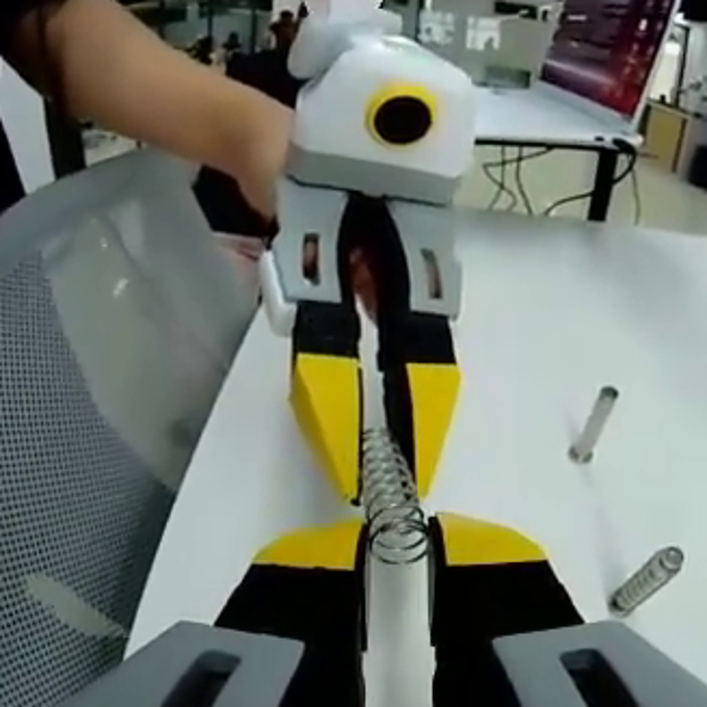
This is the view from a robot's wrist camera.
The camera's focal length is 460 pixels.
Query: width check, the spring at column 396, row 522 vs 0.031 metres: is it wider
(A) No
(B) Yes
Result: A
